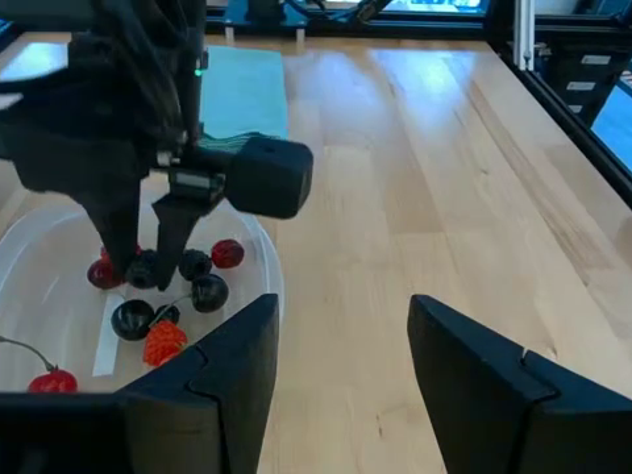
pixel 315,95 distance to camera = 53 cm
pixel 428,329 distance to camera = 9 cm
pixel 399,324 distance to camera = 29 cm
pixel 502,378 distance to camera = 7 cm
